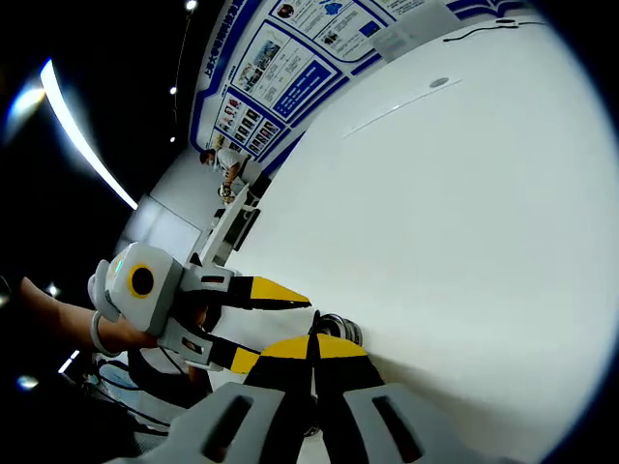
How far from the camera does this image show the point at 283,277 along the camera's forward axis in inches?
10.85

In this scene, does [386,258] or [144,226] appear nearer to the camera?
[386,258]

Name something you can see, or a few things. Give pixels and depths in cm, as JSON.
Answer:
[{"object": "wheel", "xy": [338, 329], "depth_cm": 13.0}]

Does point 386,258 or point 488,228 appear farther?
point 386,258

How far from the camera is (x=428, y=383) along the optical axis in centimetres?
7.8

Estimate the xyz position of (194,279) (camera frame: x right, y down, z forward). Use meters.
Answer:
(-0.108, 0.037, 0.162)

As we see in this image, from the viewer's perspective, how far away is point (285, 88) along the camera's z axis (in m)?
1.935

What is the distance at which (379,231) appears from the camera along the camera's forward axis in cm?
18.1

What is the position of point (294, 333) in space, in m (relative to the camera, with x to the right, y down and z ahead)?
(-0.019, 0.096, 0.194)

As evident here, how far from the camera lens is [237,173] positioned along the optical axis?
2048mm

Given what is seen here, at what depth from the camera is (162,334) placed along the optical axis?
0.134 meters

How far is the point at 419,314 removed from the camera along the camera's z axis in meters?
0.110

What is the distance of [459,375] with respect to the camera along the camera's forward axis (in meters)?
0.068

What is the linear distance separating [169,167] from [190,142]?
717mm

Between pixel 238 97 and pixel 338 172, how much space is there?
285.9 cm

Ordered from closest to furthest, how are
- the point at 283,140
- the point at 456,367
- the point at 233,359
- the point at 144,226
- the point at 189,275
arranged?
1. the point at 456,367
2. the point at 233,359
3. the point at 189,275
4. the point at 283,140
5. the point at 144,226

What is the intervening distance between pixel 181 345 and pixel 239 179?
228.4 cm

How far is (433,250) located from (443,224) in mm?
22
